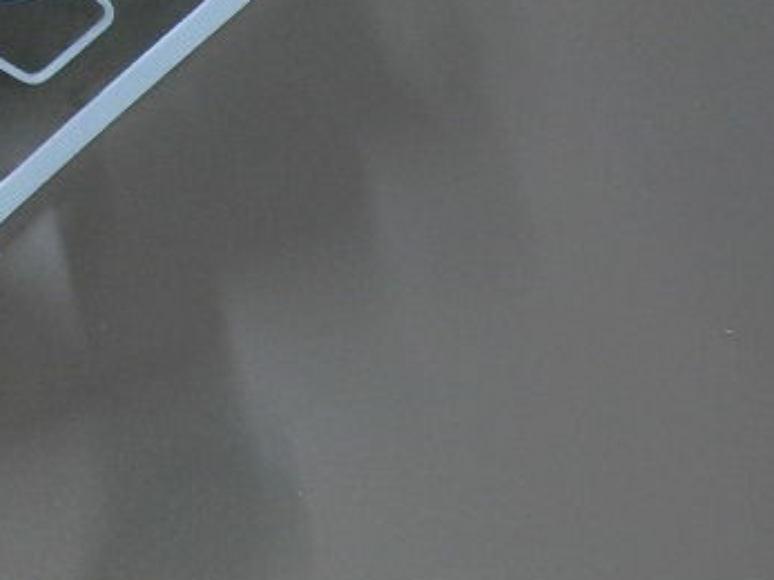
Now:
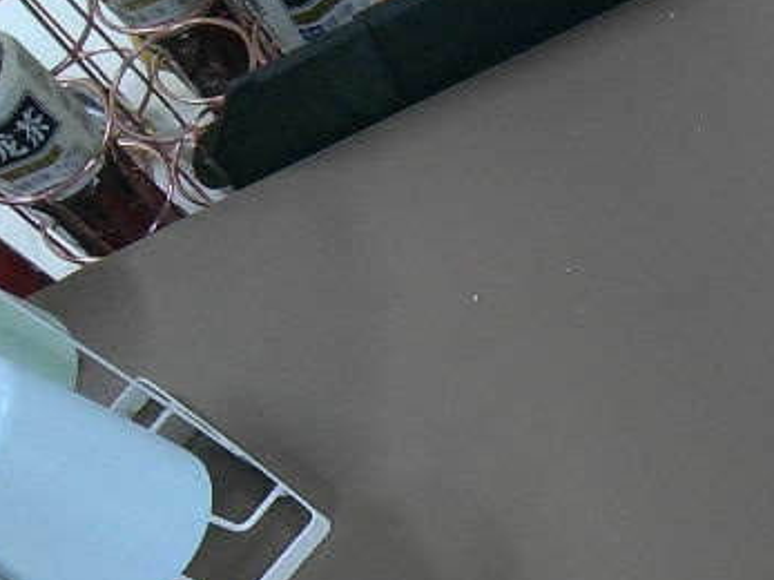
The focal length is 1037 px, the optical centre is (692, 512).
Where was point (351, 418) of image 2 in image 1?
out of view
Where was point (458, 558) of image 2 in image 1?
[416, 46]
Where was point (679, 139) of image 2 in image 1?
out of view
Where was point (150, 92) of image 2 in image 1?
out of view
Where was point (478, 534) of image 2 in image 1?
[443, 23]
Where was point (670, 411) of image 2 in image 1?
out of view
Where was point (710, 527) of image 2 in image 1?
[704, 72]
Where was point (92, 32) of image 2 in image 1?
out of view
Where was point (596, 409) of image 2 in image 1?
out of view
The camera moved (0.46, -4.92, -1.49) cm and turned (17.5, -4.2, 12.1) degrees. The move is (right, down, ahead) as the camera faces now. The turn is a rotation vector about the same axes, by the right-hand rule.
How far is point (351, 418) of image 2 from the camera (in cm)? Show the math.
Same point in image 1: out of view, so can't triangulate
Estimated depth ≈ 49.3 cm
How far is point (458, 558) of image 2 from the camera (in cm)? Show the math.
Same point in image 1: (416, 46)
Lens distortion: small
With the camera's turn undone = (416, 46) rotated by (-17.5, 4.2, -12.1) degrees = (462, 446)
Disparity in y = 446 - 558 = -112 px
Pixels from centre = 446 - 512 = -66 px
Depth = (focal length * move down - pixels from centre * move ahead) / disparity = (1037 * (-4.92) - (-66) * (-1.49)) / (-112) = (-5102.04 - 98.34) / (-112) = -5200.38 / (-112) = 46.4 cm
